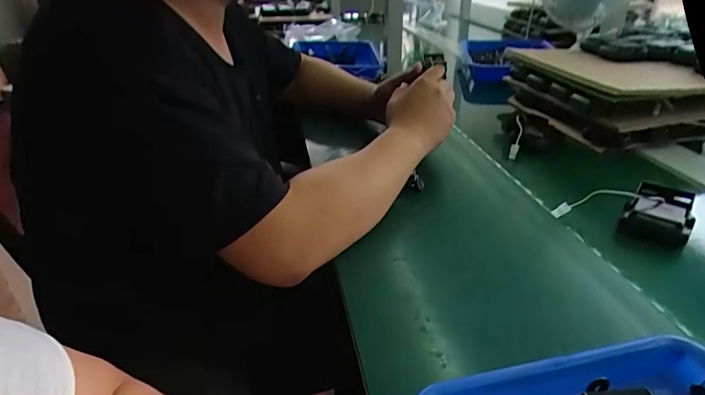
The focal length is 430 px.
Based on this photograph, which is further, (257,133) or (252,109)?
(257,133)

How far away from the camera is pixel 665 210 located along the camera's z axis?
1.769 ft

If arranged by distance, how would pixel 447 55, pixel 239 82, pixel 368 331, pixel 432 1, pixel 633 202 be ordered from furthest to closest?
pixel 447 55, pixel 432 1, pixel 239 82, pixel 633 202, pixel 368 331

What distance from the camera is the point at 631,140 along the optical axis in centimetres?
71.9

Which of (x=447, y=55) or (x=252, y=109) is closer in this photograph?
(x=252, y=109)

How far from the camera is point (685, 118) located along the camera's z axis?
2.376ft

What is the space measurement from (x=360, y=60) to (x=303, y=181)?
776 millimetres

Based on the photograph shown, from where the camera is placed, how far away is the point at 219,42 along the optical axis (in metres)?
0.712

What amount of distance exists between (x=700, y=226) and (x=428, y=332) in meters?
0.398

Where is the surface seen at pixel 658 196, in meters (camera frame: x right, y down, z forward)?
(0.387, -0.001, 0.552)

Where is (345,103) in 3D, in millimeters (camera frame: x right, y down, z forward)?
(-17, -211, 974)

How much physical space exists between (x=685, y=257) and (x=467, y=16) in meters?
1.747

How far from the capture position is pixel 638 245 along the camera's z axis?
0.535 metres

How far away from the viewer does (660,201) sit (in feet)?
1.791

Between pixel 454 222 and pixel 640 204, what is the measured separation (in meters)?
0.226

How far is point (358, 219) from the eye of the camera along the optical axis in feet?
1.583

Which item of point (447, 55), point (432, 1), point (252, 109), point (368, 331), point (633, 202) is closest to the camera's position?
point (368, 331)

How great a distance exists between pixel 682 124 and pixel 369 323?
643 millimetres

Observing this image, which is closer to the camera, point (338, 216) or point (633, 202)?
point (338, 216)

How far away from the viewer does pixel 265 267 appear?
0.450 metres

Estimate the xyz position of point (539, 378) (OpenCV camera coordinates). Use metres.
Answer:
(0.138, 0.134, 0.322)

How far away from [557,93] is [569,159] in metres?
0.162

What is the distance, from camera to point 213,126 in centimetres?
44.8
